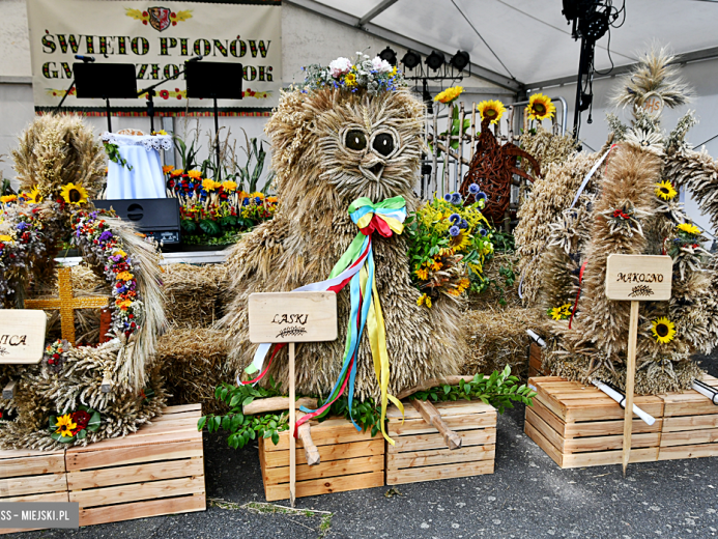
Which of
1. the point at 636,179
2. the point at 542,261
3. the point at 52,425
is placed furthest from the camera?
the point at 542,261

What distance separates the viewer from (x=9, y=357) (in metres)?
1.56

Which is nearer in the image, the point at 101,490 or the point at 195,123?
the point at 101,490

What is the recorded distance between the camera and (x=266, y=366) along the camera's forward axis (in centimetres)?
210

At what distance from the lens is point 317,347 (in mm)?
2020

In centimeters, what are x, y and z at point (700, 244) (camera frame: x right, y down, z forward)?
(152, -11, 227)

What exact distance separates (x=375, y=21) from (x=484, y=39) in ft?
5.43

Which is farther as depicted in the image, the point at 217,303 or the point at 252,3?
the point at 252,3

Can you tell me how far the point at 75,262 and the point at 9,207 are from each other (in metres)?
1.19

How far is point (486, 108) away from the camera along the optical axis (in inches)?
165

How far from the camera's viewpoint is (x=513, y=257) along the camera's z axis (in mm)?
3745

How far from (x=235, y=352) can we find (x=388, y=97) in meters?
1.22

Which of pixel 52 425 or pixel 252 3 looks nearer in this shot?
pixel 52 425

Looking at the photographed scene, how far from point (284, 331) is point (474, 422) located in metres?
0.90

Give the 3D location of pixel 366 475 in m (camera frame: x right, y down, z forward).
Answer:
(0.03, 0.83, 2.07)

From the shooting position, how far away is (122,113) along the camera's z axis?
727 centimetres

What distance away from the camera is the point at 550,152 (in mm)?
4381

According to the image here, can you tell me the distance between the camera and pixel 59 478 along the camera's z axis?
1.80 m

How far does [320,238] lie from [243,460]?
1072mm

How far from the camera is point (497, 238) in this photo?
422cm

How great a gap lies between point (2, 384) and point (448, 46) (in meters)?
6.91

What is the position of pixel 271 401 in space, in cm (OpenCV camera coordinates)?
(-35, 52, 203)

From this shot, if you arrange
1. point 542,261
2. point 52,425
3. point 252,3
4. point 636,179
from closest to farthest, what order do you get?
1. point 52,425
2. point 636,179
3. point 542,261
4. point 252,3
